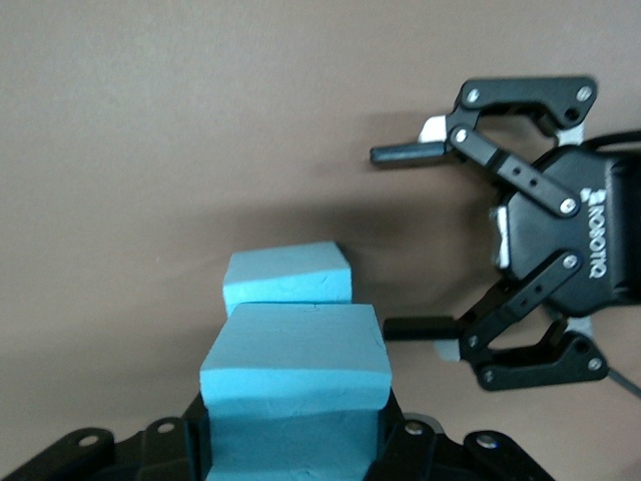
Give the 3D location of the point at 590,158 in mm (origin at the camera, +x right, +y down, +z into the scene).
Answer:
(120, -39, 173)

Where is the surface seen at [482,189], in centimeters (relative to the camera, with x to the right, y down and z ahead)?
(10.2, -3.5, 24.9)

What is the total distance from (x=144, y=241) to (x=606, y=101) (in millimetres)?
300

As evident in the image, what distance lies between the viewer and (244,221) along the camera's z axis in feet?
0.768

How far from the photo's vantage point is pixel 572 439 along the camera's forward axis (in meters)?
0.307

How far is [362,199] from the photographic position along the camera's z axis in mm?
240

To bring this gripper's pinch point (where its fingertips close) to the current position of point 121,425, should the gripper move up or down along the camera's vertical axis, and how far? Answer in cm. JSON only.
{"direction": "down", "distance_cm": 5.7}

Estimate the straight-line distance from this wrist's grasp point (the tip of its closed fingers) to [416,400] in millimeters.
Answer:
148

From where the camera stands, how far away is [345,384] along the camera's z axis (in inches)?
4.87

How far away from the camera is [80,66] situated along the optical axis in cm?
20.4

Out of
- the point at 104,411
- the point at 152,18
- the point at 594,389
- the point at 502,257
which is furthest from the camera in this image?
the point at 594,389

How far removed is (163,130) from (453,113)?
155mm

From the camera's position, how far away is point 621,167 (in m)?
0.170

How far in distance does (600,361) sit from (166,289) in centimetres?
23.5

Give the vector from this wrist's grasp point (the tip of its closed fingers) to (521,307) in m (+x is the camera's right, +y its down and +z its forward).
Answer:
(0.101, -0.034, 0.013)

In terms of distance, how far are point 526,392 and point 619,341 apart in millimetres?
80

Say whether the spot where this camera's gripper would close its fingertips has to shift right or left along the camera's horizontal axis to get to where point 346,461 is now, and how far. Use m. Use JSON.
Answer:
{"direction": "right", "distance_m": 0.018}

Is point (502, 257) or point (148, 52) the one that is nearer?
point (502, 257)

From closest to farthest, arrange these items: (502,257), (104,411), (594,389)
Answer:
(502,257), (104,411), (594,389)

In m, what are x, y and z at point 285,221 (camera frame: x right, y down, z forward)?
(-0.023, -0.014, 0.237)

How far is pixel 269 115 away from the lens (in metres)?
0.222

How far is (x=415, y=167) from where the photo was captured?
0.787ft

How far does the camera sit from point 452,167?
0.243 meters

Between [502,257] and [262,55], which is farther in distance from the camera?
[262,55]

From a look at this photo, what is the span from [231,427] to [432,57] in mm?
218

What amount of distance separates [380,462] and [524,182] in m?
0.137
